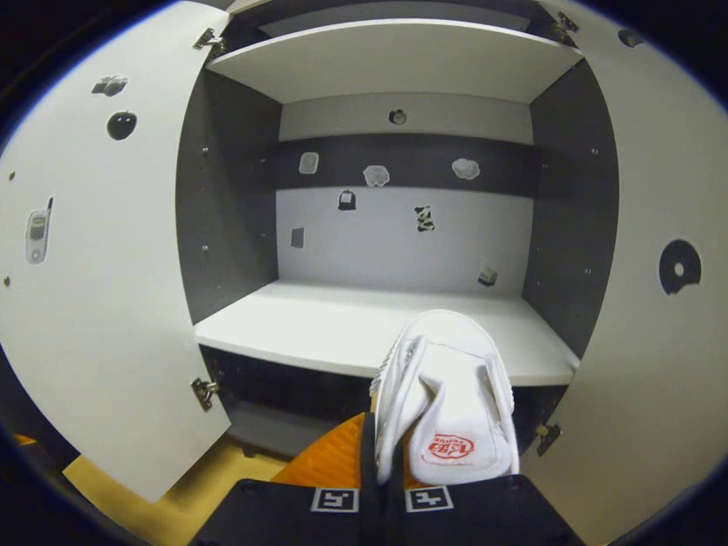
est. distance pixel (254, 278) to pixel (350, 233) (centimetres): 20.0
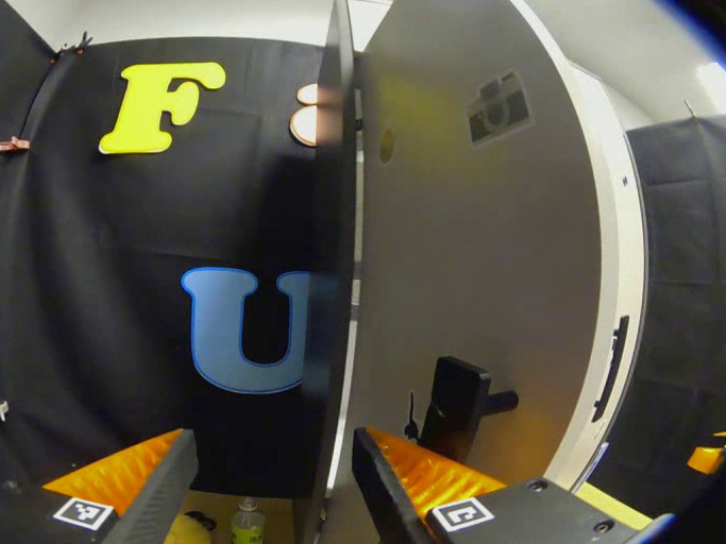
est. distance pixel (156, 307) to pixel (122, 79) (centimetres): 72.8
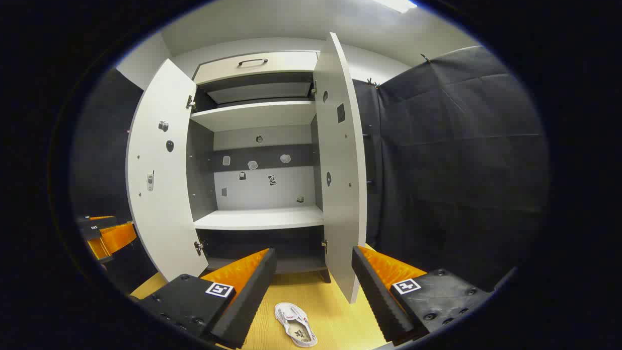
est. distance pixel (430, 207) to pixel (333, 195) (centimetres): 79.7
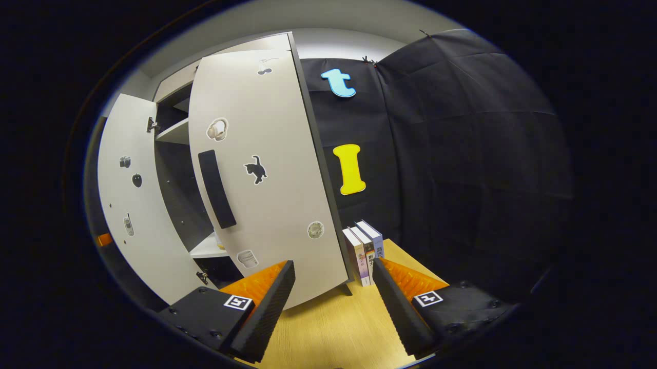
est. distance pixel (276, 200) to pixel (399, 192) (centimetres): 93.5
